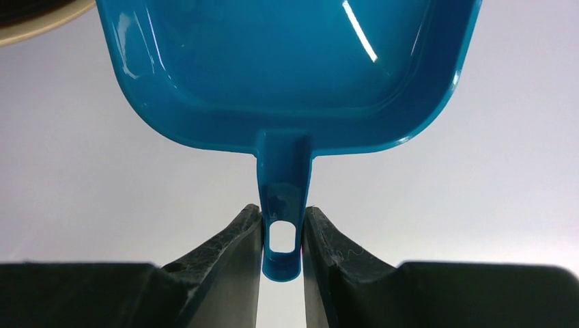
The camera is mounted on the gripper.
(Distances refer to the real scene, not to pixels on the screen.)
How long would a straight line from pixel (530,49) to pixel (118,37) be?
~0.385 meters
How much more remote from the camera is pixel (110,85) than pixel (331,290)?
~0.277 meters
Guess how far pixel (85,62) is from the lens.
~0.339 meters
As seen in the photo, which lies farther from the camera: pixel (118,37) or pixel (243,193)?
pixel (243,193)
